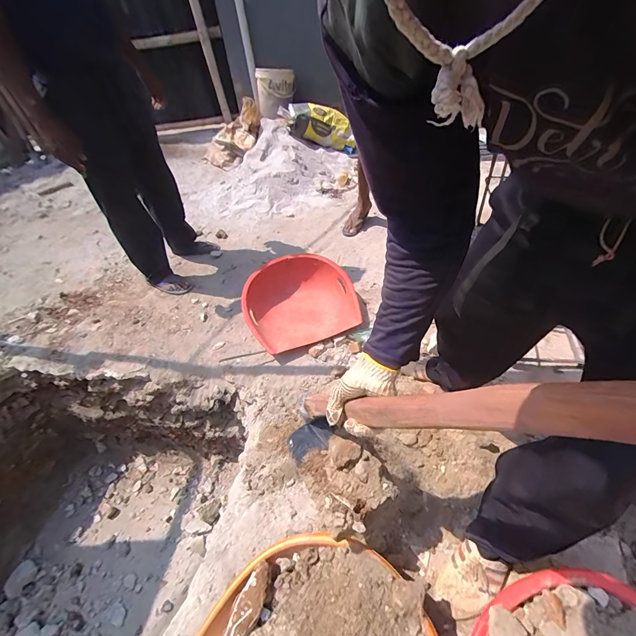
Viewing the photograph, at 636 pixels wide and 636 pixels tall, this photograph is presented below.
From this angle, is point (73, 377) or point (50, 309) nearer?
point (73, 377)

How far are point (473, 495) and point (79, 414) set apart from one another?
174.5 centimetres

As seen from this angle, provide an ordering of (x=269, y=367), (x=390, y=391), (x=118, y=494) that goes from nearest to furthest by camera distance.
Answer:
1. (x=390, y=391)
2. (x=269, y=367)
3. (x=118, y=494)

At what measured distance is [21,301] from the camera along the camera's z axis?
1936mm

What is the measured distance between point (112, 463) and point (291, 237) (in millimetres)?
1625

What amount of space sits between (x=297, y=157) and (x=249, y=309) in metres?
1.792

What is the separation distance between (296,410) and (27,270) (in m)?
2.253

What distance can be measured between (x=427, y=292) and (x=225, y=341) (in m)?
1.119

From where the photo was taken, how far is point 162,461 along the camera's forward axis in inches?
70.56

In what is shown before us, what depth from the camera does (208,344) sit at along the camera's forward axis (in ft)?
4.741

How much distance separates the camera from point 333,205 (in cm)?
226.6

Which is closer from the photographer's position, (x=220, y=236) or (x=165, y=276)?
(x=165, y=276)

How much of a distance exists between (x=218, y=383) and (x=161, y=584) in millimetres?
922

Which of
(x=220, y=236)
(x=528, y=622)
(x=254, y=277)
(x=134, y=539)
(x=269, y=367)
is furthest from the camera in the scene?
(x=220, y=236)

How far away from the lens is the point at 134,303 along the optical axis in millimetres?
1700

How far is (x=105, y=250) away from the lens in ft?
7.405

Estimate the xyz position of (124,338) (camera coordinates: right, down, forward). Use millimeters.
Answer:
(-877, 91, 1514)

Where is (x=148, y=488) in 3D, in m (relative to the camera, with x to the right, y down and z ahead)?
(-0.870, 0.873, 1.708)

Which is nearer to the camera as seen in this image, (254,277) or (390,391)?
(390,391)

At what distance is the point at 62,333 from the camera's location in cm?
162.8

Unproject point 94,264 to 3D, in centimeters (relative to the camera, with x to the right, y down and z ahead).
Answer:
(-143.4, -34.5, 214.1)

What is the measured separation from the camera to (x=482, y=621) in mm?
539

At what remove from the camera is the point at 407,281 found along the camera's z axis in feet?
1.440
